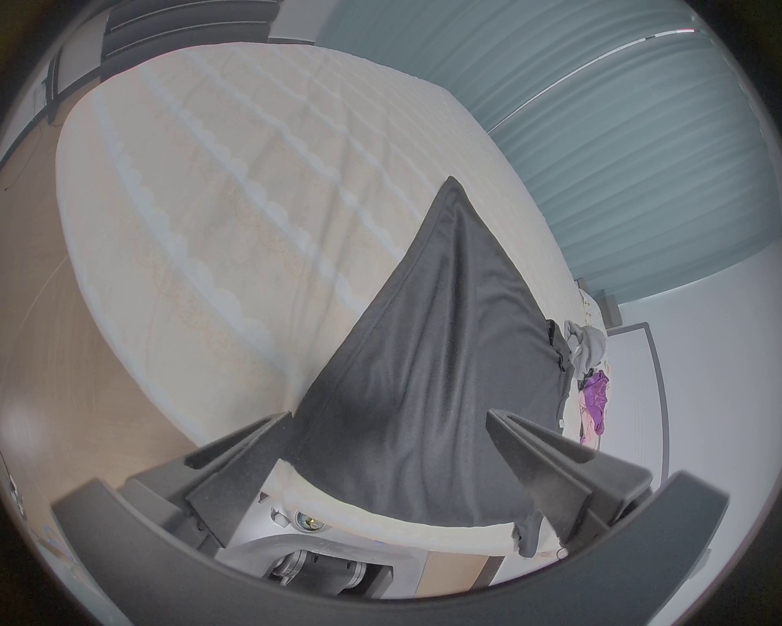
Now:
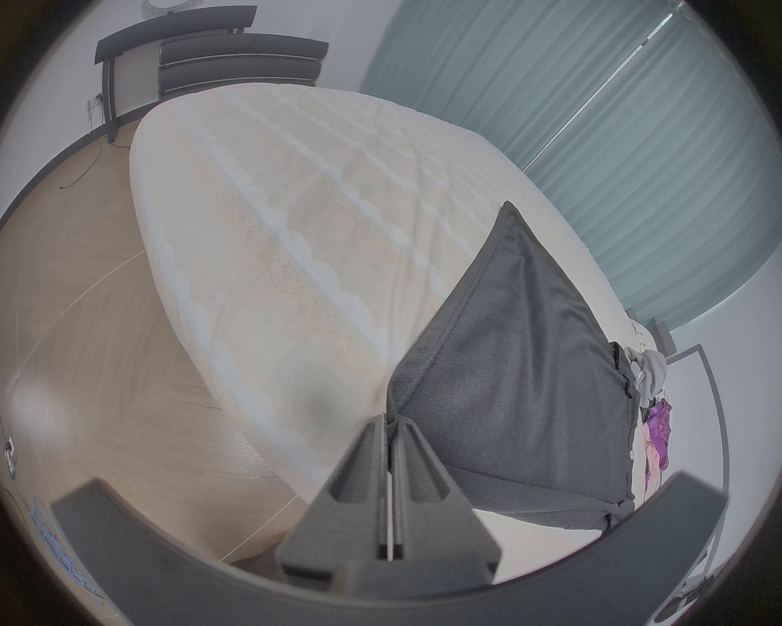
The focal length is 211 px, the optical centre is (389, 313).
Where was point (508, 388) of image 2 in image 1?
[408, 388]
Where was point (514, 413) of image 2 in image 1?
[414, 410]
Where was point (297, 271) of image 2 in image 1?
[201, 304]
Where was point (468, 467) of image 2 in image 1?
[365, 457]
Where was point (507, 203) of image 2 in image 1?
[450, 179]
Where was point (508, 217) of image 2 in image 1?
[448, 195]
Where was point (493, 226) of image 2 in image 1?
[429, 209]
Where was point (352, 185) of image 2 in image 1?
[259, 184]
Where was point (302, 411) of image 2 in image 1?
[224, 426]
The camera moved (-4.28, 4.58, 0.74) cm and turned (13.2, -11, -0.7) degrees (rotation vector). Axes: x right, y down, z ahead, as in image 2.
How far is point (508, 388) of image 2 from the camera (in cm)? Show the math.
In image 1: (408, 388)
Lens distortion: too large to triangulate
Depth by eye ≈ 14.1 cm
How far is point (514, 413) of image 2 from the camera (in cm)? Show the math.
In image 1: (414, 410)
Lens distortion: too large to triangulate
Depth by eye ≈ 13.4 cm
